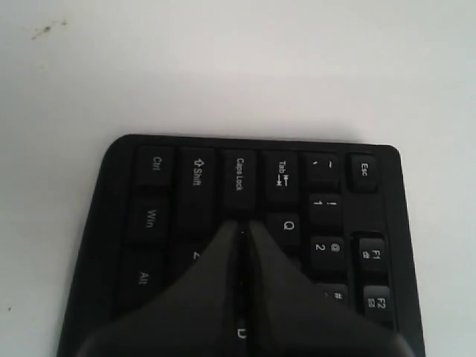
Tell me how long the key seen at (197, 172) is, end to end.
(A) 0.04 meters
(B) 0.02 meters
A
